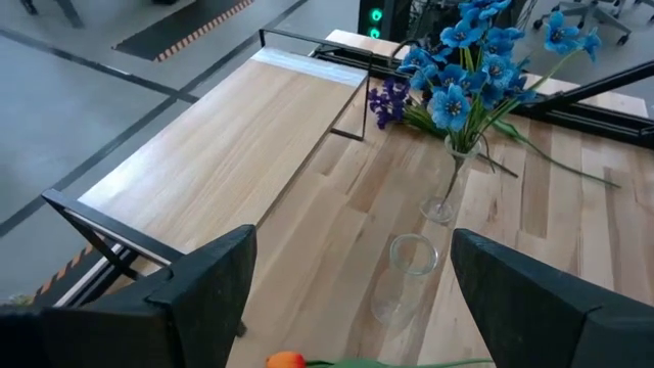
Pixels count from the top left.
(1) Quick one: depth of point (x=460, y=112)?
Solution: 12 in
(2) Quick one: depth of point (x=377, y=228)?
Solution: 20 in
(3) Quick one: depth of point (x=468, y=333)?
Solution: 16 in
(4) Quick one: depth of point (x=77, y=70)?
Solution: 92 in
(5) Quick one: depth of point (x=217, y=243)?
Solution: 4 in
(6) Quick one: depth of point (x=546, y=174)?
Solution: 23 in
